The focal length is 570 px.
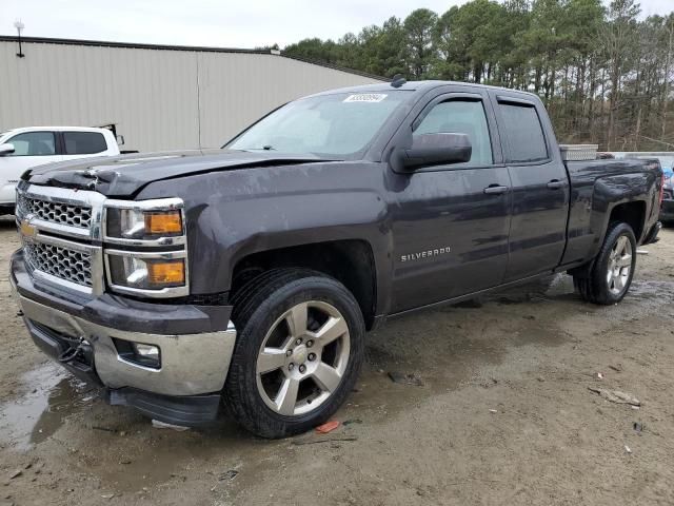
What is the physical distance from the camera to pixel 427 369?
12.5 ft

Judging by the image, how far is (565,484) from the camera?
8.22ft

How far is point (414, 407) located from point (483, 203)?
1363mm

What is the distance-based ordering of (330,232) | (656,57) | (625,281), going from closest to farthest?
(330,232) → (625,281) → (656,57)

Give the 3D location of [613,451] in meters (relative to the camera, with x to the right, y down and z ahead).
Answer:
(1.36, 0.97, 2.79)

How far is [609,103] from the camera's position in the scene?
132ft

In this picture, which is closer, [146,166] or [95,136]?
[146,166]

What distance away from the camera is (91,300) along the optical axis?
96.2 inches

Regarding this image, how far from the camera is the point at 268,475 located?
2521 millimetres

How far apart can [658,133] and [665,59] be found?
4.74m

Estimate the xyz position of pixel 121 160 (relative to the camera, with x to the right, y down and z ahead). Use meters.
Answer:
(-1.08, -0.46, 2.85)

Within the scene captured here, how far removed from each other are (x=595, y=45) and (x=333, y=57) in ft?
128

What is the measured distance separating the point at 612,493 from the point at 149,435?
2.18m

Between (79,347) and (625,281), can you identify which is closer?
(79,347)

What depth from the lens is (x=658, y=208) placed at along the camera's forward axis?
5.78 metres

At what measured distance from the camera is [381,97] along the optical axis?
3.63 metres

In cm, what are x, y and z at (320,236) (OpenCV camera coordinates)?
(-8, -8, 277)

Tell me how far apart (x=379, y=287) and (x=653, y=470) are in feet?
5.11

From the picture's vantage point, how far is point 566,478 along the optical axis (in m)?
2.55

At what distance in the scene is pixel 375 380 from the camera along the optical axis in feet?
11.8

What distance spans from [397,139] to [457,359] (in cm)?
166

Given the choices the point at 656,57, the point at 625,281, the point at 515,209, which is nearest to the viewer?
the point at 515,209

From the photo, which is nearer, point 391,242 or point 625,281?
point 391,242
